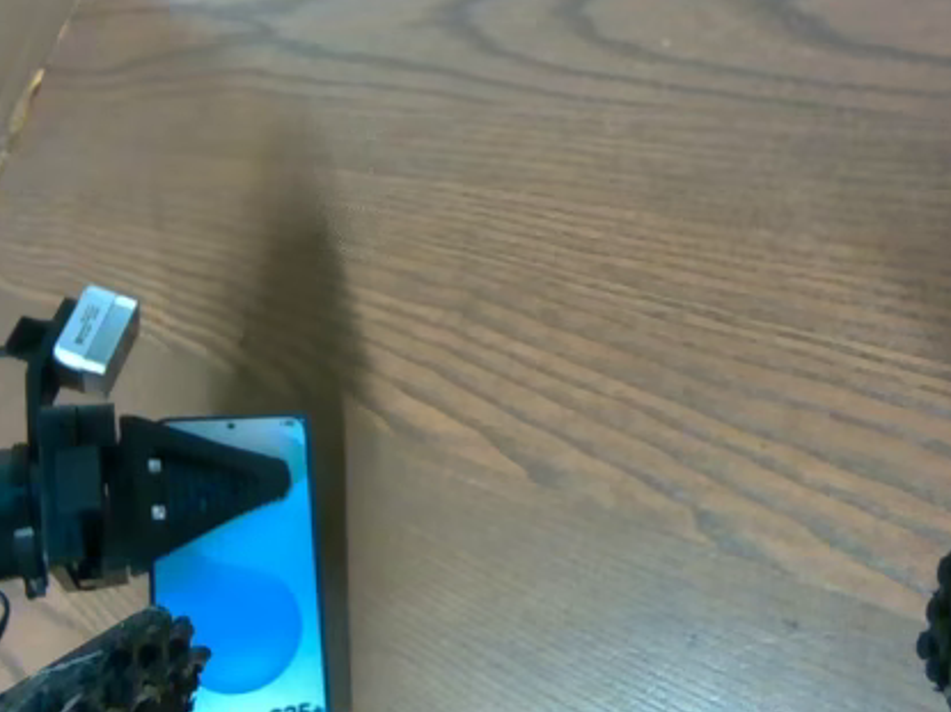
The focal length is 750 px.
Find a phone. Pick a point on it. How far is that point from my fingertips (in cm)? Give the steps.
Where the fingertips would meet: pixel (527, 651), depth ≈ 9.5 cm
Phone: pixel (232, 580), depth ≈ 34.4 cm
Ahead = object depth - fingertip depth = 34.4 - 9.5 = 24.9 cm
Right of the fingertips ≈ -13.8 cm
Down from the fingertips ≈ 5.9 cm
Straight-line distance = sqrt(ahead^2 + right^2 + down^2) = sqrt(24.9^2 + (-13.8)^2 + 5.9^2) = 29.1 cm
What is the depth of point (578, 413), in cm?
33.7
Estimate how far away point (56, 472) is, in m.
0.290
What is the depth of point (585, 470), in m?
0.327
